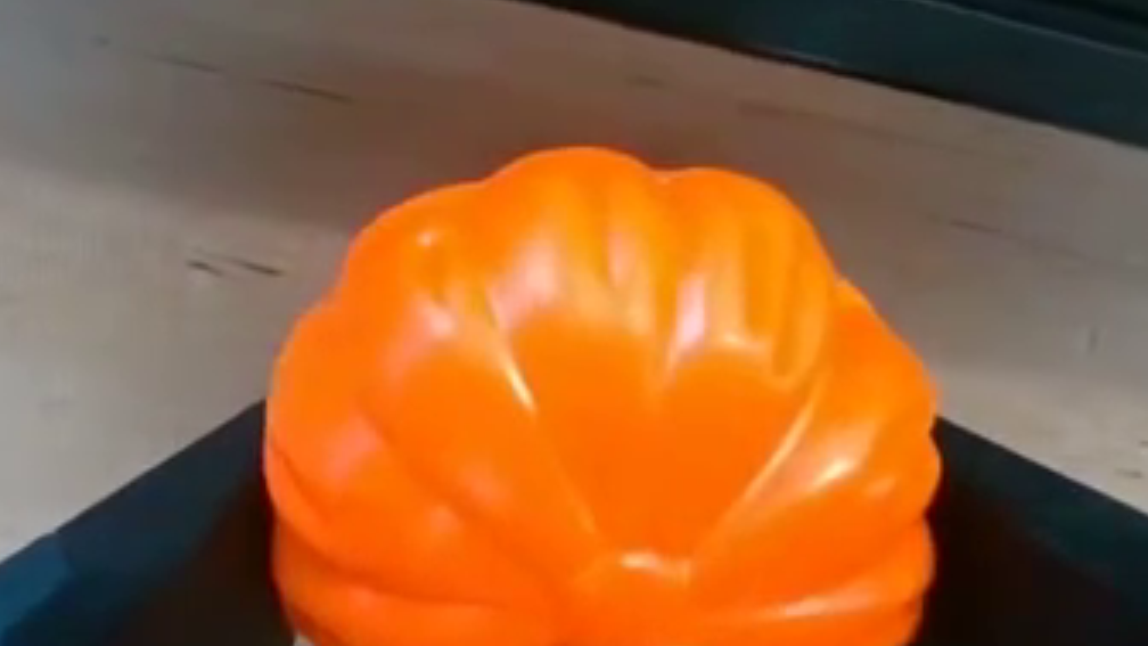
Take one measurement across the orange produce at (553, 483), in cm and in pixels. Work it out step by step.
Real size ≈ 4.7 cm
Opposite edges: (271, 483), (934, 483)
Size in pixels = 934 - 271 = 663 px
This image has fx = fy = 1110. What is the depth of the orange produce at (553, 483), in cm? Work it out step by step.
Depth = focal length · real size / size in pixels = 1110 · 4.7 / 663 = 7.9 cm
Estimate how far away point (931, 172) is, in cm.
10.1
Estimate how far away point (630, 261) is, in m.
0.076
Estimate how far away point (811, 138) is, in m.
0.100
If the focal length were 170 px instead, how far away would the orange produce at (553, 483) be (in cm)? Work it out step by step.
Depth = focal length · real size / size in pixels = 170 · 4.7 / 663 = 1.2 cm
